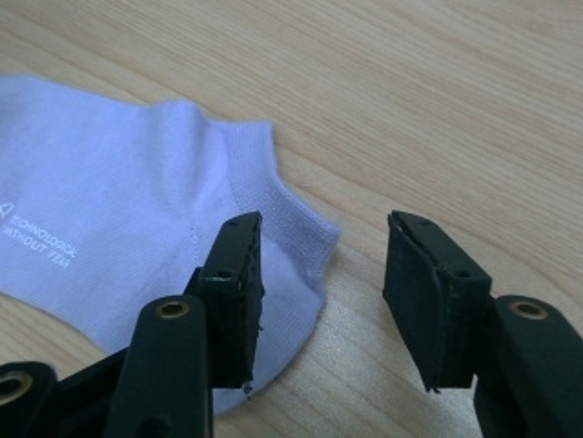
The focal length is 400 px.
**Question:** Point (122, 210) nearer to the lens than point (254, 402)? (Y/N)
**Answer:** N

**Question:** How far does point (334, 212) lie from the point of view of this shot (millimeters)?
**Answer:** The distance between the lens and point (334, 212) is 131 mm.

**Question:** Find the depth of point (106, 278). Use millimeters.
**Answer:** Point (106, 278) appears at a camera distance of 121 mm.

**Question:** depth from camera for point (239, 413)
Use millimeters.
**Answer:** Point (239, 413) has a depth from the camera of 106 mm.

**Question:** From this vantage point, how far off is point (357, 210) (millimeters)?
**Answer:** Seen from the camera, point (357, 210) lies at a depth of 131 mm.

